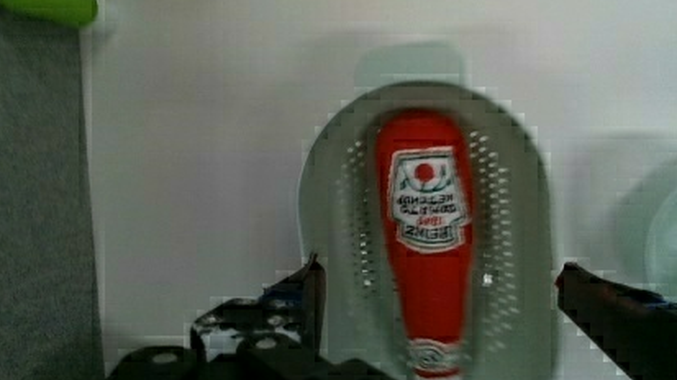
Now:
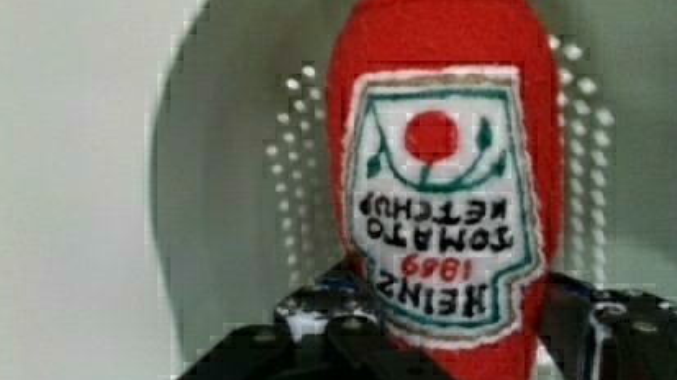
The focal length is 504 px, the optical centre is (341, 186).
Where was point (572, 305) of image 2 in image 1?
on the gripper
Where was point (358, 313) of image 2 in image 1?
on the gripper
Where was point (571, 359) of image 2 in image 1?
on the gripper
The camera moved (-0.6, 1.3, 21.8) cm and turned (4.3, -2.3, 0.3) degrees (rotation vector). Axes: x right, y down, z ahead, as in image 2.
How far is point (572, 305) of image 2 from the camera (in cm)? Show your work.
Same point in image 1: it moves with the camera, so can't triangulate
Depth ≈ 13.1 cm
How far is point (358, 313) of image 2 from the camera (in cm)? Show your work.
Same point in image 1: it moves with the camera, so can't triangulate
Depth ≈ 11.7 cm
